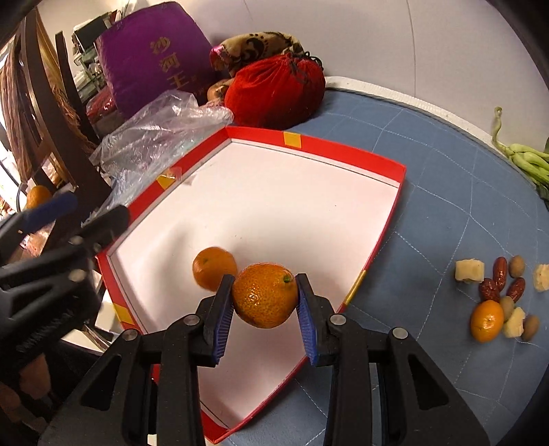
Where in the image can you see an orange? (x=265, y=294)
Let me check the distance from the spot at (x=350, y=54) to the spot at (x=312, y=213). About 35.9 cm
